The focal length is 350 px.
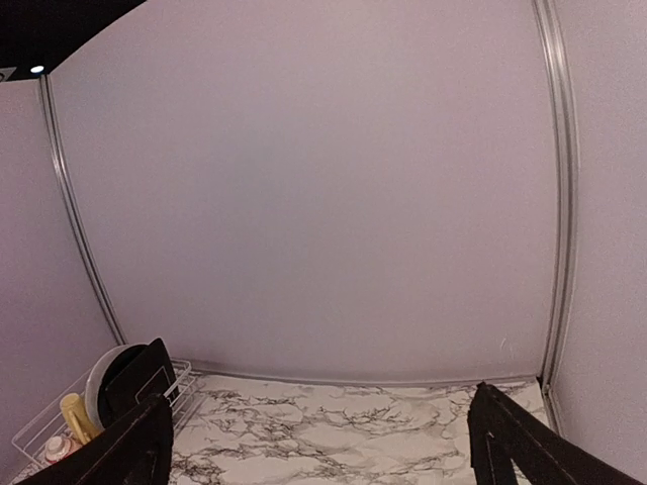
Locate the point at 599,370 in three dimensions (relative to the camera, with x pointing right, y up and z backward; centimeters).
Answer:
(41.6, -19.0, -36.5)

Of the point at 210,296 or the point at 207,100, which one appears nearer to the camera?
the point at 207,100

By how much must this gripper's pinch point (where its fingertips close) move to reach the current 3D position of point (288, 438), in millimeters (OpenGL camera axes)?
(-53, -341, -521)

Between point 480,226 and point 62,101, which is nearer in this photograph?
point 480,226

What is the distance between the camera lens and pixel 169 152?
2.308 feet

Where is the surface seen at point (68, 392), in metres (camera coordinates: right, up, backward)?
(-0.717, -0.444, -0.771)

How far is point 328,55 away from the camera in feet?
1.779

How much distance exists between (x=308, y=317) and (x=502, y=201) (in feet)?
1.488

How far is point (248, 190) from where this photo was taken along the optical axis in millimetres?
677

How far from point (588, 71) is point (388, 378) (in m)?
0.696

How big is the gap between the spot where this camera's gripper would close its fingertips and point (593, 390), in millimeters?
540

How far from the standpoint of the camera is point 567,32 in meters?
0.358

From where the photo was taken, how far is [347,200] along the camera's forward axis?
62.3 centimetres

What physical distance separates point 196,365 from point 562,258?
36.40 inches

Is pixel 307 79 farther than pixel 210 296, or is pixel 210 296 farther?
pixel 210 296

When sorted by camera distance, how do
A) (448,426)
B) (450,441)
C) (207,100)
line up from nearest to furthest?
(450,441) → (448,426) → (207,100)

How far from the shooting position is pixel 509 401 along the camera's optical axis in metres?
0.078

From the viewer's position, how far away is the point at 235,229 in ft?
2.354

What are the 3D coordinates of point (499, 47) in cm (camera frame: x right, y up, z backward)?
(30.0, 31.1, -45.2)

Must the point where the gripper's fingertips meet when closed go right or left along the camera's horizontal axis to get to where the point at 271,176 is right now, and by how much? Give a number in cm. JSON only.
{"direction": "left", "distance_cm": 8.3}

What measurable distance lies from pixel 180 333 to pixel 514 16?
1043 mm

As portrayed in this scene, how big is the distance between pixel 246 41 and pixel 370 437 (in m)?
0.778

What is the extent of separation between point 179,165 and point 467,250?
0.607 m

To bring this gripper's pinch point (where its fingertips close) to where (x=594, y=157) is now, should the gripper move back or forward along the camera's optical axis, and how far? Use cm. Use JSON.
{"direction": "forward", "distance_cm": 28.0}

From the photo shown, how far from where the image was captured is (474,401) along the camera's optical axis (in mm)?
91

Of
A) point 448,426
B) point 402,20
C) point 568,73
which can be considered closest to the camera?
point 568,73

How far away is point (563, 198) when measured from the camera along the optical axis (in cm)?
48.3
